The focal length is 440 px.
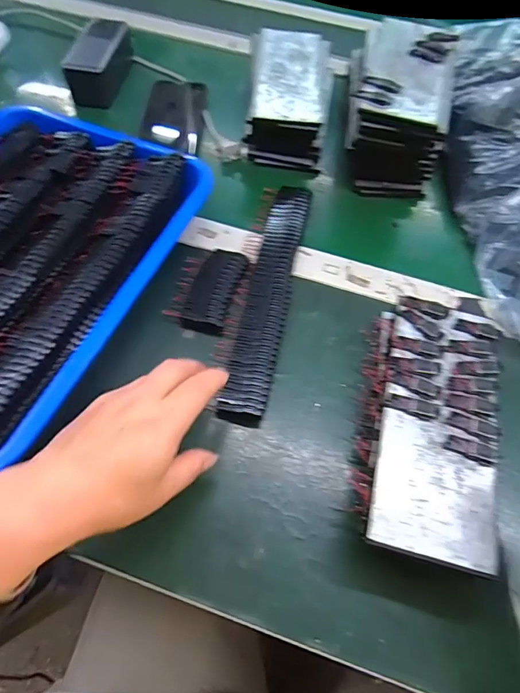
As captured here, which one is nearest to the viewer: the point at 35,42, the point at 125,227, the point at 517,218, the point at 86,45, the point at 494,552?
the point at 494,552

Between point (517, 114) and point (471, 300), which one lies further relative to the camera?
point (517, 114)

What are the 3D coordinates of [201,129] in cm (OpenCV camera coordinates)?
(-7.7, -28.4, 57.8)

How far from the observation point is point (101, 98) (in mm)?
590

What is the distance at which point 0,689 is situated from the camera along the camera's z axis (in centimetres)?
88.3

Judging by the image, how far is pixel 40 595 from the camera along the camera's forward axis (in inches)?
10.24

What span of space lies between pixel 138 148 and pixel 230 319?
210mm

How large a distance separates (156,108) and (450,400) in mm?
523

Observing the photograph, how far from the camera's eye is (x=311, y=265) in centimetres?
44.9

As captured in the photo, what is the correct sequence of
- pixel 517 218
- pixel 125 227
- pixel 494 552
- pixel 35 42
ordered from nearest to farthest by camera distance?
pixel 494 552 → pixel 125 227 → pixel 517 218 → pixel 35 42

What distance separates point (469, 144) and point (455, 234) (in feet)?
0.344

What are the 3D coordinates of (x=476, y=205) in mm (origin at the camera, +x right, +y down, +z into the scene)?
(237, -155, 483)

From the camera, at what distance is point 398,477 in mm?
295

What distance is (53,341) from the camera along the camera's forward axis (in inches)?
13.18

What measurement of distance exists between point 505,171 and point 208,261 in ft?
1.103

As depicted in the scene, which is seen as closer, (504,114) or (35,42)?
(504,114)

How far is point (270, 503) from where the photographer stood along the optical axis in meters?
0.329

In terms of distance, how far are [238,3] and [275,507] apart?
0.999 meters

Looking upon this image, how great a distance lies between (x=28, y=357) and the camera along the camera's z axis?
32.4 centimetres

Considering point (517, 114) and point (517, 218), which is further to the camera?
point (517, 114)

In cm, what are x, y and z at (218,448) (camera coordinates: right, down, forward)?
(-3.3, 8.2, 35.5)

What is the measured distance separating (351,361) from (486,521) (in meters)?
0.161

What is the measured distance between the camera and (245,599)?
299 millimetres
